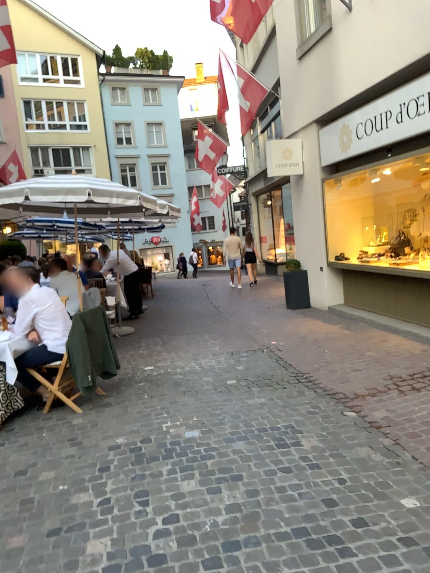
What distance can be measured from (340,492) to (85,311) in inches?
107

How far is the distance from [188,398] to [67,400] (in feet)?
3.44

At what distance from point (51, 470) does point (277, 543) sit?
1658 millimetres

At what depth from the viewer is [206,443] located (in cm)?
332

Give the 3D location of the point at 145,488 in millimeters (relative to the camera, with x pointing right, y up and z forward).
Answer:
(-398, -1208, 2783)

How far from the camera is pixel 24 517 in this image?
103 inches

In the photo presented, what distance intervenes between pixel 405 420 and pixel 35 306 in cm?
323

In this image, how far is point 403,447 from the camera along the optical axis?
317cm

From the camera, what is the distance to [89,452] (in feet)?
11.0

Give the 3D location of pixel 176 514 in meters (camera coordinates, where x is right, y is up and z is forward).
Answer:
(-0.19, -1.22, 2.50)

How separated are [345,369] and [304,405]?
975 mm

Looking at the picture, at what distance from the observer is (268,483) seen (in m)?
2.75

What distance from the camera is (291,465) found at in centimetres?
295

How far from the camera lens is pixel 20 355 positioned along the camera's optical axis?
4.20 m

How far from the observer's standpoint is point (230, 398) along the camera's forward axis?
4.25 m

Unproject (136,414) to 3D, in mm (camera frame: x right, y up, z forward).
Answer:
(-649, -1124, 4016)

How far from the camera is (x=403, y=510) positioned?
8.02ft
